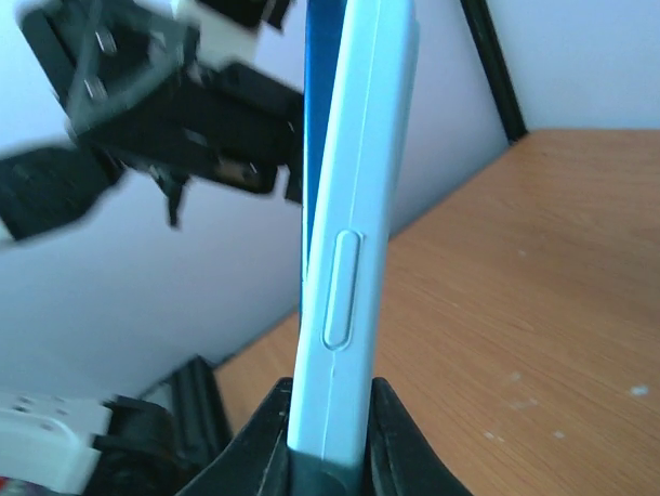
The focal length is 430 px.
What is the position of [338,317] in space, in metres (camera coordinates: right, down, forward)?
(0.001, 0.011, 0.066)

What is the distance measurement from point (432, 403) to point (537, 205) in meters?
0.332

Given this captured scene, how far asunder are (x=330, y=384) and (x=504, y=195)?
64.8 cm

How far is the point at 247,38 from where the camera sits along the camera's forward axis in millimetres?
235

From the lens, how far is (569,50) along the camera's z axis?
63.2 centimetres

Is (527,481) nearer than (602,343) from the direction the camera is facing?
Yes

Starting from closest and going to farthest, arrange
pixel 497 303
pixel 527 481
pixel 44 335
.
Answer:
pixel 527 481, pixel 497 303, pixel 44 335

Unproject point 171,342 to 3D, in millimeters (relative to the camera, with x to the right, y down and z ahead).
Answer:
(-259, 154, 686)

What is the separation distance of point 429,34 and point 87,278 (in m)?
0.672

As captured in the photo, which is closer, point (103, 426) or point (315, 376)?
point (315, 376)

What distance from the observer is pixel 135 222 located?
618 mm

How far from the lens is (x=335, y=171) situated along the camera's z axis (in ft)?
0.223

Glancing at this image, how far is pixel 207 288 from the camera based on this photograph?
68.5 centimetres

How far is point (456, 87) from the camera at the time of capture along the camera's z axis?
2.507 feet

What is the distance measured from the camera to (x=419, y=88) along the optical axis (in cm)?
73.6

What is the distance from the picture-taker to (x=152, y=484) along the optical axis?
36.6 cm

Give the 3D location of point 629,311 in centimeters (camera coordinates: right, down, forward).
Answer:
(27.7, 5.9, 38.9)

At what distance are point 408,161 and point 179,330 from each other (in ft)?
1.610

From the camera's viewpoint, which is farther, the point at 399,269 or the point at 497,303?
the point at 399,269

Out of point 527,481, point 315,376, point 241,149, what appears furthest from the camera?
point 527,481

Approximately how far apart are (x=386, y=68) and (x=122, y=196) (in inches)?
24.20

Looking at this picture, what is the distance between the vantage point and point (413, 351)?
1.582 feet

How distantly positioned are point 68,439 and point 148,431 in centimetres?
6.5
